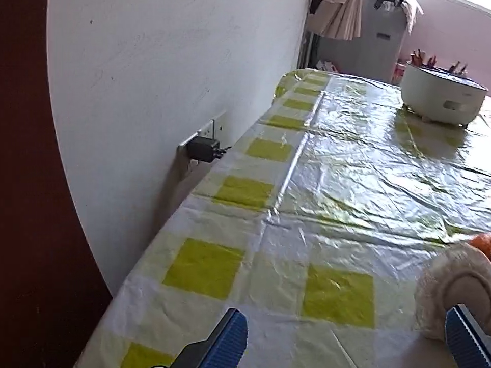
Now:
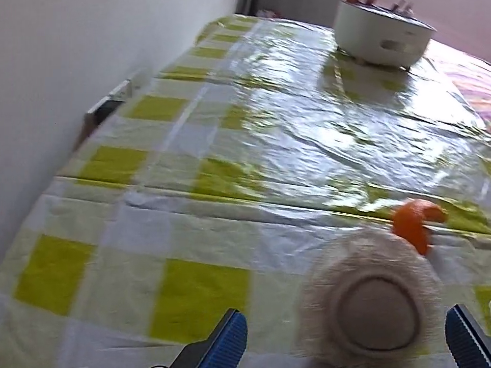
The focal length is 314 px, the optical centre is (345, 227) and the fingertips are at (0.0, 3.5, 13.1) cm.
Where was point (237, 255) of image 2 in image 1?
[361, 265]
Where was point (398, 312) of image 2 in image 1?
[482, 299]
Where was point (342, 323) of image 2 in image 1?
[446, 305]
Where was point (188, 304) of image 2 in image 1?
[329, 295]
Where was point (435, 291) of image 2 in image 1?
out of view
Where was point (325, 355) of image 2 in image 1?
[433, 329]
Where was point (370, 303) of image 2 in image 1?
[465, 292]
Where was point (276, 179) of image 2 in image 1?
[379, 215]
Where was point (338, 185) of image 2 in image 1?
[425, 222]
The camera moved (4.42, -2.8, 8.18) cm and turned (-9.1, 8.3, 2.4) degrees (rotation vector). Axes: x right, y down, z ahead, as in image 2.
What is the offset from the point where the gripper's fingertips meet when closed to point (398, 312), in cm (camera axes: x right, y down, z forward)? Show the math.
Match in image 1: (482, 299)
Lens distortion: too large to triangulate
Estimated depth: about 15.4 cm
Right of the camera: about 2.7 cm
Down from the camera: about 4.3 cm
From the fingertips = (right, down, depth) - fingertips = (2.7, 4.3, 15.4) - (0.0, 3.5, 13.1) = (2.7, 0.8, 2.3) cm
Between the fingers? no
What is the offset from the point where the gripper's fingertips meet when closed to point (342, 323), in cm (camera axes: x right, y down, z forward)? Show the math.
Match in image 1: (446, 305)
Lens distortion: small
With the camera's turn undone = (446, 305) rotated by (9.1, -8.3, -2.4) degrees = (398, 249)
Parallax in y = 249 - 323 = -74 px
Pixels from centre = 249 - 227 = 22 px
Depth = (focal length * move down - pixels from centre * move ahead) / parallax = (314 * (-2.8) - 22 * 8.18) / (-74) = (-879.2 - 179.96) / (-74) = -1059.16 / (-74) = 14.3 cm
Right of the camera = (x - centre x) * depth / focal length = (342 - 345) * 14.3 / 314 = -0.1 cm
Down from the camera = (y - centre y) * depth / focal length = (323 - 227) * 14.3 / 314 = 4.4 cm
From the fingertips = (right, down, depth) - fingertips = (-0.1, 4.4, 14.3) - (0.0, 3.5, 13.1) = (-0.1, 0.9, 1.2) cm
Between the fingers? maybe
